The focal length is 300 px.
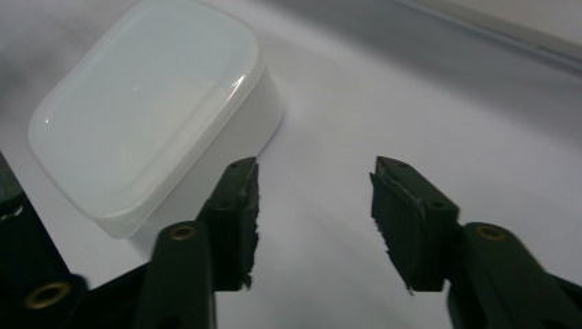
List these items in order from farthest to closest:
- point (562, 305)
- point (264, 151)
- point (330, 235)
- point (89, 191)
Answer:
point (264, 151) → point (330, 235) → point (89, 191) → point (562, 305)

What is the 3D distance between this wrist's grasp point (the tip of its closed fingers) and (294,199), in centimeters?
7.2

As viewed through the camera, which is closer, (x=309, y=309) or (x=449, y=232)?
(x=449, y=232)

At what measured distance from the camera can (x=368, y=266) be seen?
15.8cm

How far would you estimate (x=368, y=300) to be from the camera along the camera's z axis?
0.152 m

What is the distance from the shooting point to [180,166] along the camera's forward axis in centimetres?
13.7

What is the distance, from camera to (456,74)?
0.184 m

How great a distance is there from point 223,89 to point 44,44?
11.87 inches

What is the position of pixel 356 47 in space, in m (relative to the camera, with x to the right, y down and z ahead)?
(0.046, -0.083, 0.211)

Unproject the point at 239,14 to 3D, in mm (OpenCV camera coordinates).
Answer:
(-44, -129, 255)

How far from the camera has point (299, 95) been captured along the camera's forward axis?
0.208 m

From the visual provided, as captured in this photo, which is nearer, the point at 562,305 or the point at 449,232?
the point at 562,305

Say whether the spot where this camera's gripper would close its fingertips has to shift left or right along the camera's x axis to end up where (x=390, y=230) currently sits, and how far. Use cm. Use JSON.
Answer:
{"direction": "right", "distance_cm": 2.1}

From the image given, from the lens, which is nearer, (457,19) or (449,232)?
(449,232)

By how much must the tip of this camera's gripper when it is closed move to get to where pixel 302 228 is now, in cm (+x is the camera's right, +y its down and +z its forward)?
(-0.2, 3.1, 6.2)

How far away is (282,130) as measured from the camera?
20.2cm

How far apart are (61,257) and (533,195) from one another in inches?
11.71

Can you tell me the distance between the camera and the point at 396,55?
0.200 m

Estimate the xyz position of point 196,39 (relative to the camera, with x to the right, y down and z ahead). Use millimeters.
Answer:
(-50, -67, 159)

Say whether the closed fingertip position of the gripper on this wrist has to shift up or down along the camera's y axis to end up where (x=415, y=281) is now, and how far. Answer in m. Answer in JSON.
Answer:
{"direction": "down", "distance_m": 0.023}

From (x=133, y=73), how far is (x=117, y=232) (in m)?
0.086

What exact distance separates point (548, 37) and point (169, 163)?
0.687ft

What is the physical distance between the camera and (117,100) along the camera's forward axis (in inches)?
6.30

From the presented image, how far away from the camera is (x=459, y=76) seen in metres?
0.183

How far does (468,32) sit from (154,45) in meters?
0.194

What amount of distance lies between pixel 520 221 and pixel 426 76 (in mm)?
98

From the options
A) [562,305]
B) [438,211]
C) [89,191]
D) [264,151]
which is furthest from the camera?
[264,151]
